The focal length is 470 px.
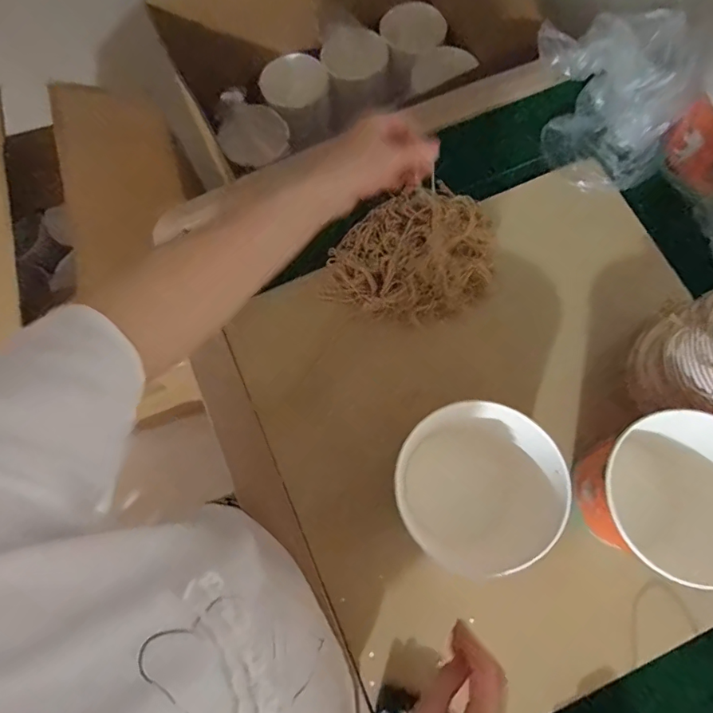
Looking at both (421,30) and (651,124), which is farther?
(421,30)

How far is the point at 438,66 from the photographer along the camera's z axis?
121.8 centimetres

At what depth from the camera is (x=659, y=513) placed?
0.552 meters

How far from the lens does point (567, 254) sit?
2.163 feet

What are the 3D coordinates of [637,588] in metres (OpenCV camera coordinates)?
(0.327, 0.271, 0.553)

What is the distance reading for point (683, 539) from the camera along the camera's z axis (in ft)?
1.731

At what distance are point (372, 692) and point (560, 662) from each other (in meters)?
0.213

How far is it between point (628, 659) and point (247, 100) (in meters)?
1.143

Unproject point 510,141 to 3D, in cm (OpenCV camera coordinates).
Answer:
(22.9, -32.0, 70.8)

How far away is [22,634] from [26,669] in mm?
12

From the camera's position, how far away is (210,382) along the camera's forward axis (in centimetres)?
61.2

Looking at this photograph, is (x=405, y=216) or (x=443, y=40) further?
(x=443, y=40)

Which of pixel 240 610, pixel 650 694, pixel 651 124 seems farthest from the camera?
pixel 651 124

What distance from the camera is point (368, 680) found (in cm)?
53.1

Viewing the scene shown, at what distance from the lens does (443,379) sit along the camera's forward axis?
637 mm

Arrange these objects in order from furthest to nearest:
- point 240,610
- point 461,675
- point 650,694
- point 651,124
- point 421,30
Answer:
1. point 421,30
2. point 651,124
3. point 650,694
4. point 461,675
5. point 240,610

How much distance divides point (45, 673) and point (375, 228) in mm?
567

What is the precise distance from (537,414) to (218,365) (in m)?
0.414

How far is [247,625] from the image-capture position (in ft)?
0.928

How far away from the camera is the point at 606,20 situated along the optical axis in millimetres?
719

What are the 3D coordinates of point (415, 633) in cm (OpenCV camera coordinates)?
(6.8, 31.9, 54.7)

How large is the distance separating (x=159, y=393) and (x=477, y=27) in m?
1.160

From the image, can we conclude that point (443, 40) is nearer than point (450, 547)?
No
